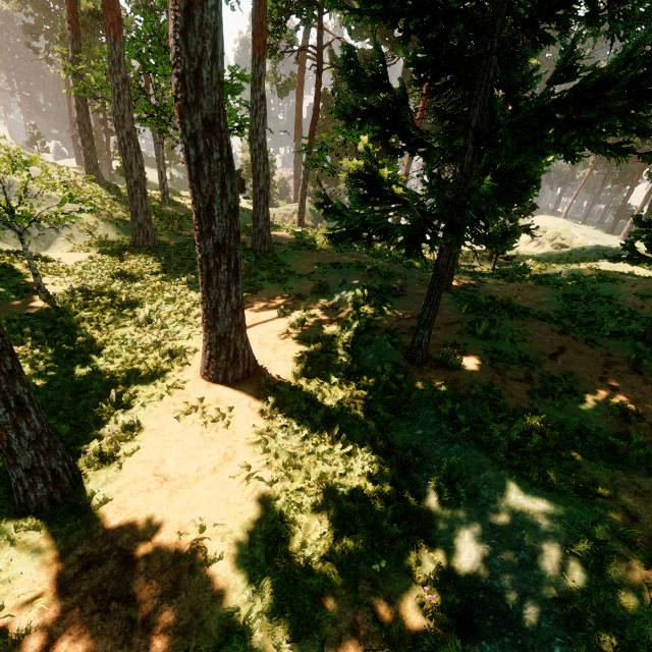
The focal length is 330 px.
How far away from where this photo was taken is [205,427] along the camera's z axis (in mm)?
6711

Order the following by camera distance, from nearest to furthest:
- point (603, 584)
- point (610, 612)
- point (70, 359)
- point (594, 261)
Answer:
point (610, 612) < point (603, 584) < point (70, 359) < point (594, 261)

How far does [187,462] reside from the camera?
5.95 metres

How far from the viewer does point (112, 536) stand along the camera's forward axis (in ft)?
15.7

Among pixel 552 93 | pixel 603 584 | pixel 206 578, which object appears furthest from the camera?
pixel 552 93

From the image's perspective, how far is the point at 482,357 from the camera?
888 centimetres

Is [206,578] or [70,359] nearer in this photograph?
[206,578]

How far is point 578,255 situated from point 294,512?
120 ft

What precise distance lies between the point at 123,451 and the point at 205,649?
3704mm

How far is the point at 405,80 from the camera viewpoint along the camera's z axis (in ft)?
143

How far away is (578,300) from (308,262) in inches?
500

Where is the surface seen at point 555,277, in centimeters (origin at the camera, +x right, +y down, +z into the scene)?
(1301, -274, 1847)

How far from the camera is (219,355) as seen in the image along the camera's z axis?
7723mm

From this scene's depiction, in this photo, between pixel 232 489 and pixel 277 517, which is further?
pixel 232 489

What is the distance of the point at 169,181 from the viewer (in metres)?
61.2

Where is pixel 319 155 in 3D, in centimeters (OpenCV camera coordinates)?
(-38, -990, 1891)

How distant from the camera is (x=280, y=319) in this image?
11.4 m

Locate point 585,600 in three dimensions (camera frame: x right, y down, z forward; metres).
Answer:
(2.84, 3.01, 3.57)

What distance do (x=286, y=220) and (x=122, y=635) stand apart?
1714 inches

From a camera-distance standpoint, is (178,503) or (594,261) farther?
(594,261)

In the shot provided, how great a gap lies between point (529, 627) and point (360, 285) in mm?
10773

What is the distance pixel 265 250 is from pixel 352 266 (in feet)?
20.9

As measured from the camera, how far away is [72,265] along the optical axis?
14688 millimetres
